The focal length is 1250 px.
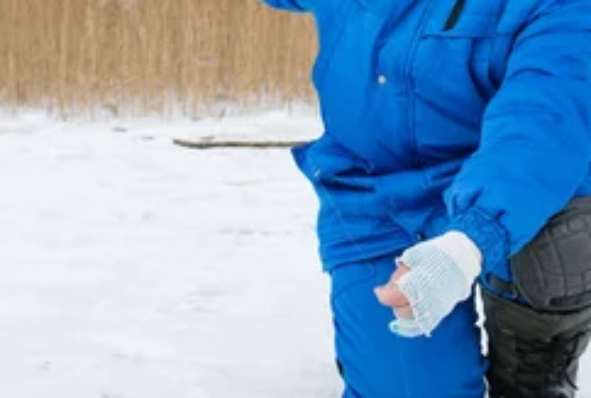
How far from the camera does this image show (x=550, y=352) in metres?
2.19

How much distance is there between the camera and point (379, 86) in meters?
2.14

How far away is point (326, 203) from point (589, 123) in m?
0.54

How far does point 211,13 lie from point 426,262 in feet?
14.0

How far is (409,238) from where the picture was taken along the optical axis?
2.20m

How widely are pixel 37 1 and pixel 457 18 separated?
3829 millimetres

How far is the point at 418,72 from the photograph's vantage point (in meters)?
2.08

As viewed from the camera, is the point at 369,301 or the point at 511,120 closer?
the point at 511,120

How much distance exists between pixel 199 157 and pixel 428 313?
10.2ft

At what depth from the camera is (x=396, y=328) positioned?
1.67 m

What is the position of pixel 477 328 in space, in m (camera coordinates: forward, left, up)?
(2.28, -0.32, -0.23)

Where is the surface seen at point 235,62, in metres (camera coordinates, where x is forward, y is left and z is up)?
(5.77, 0.28, 0.63)

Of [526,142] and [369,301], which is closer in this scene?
[526,142]

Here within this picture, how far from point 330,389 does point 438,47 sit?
0.71 m

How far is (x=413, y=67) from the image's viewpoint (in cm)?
208

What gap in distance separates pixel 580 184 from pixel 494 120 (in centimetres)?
31

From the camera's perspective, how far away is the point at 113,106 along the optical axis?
5.67 m

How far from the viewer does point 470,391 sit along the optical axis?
7.33 ft

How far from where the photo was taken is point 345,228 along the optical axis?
2253 millimetres

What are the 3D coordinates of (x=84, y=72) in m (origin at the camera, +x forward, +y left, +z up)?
(5.56, 0.95, 0.57)
